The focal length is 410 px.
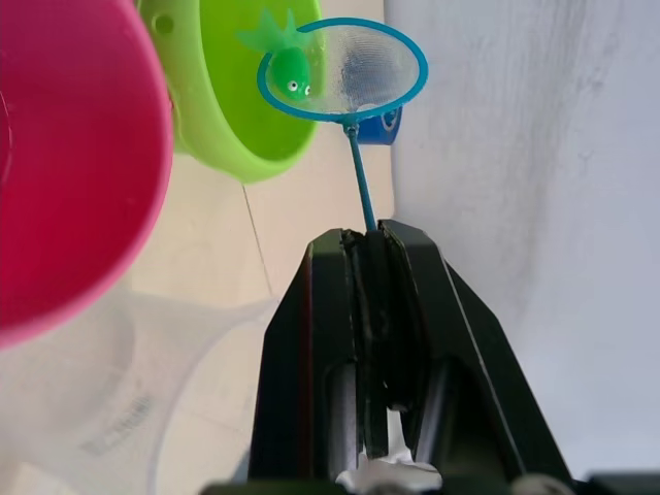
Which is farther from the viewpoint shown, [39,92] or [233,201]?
[233,201]

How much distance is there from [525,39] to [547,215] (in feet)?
0.928

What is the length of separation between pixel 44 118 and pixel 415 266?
0.162 m

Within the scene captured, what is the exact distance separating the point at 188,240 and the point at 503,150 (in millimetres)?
549

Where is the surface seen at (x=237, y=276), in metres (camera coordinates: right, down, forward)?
(-0.079, 0.027, 0.343)

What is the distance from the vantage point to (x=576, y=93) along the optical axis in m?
0.562

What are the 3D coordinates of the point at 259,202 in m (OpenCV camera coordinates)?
(-0.063, -0.037, 0.359)

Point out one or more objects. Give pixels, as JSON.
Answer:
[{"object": "net", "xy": [344, 71]}]

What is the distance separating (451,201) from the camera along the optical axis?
0.744m

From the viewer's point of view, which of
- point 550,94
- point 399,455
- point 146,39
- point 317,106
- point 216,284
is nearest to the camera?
point 399,455

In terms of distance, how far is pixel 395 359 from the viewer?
0.215 feet

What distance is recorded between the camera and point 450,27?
0.580m

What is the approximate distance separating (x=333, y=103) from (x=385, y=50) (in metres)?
0.039

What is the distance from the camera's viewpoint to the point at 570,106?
0.574 meters

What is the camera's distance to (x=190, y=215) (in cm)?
28.0

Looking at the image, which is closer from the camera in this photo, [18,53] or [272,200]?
[18,53]

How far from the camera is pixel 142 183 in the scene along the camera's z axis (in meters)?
0.144

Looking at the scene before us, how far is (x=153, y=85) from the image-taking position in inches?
5.44
